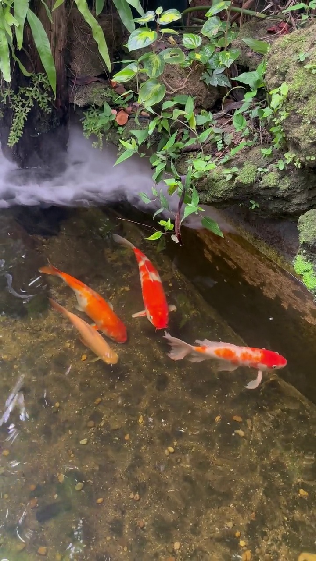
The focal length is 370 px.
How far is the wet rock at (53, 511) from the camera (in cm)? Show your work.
Endpoints: (36, 518), (69, 502)
Real size: about 25.6 cm
Size in the image = sqrt((69 - 36)^2 + (518 - 502)^2) = 37 px
Distance = focal length * real size / size in the image = 370 * 25.6 / 37 = 256.0 cm
